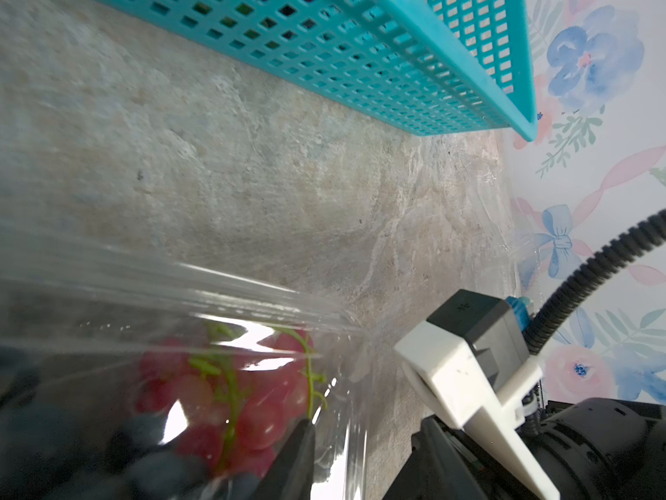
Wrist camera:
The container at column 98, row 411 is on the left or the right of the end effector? Left.
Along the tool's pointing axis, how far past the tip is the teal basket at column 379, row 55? 10.7 cm.
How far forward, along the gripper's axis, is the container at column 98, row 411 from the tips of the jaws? 1.1 cm.
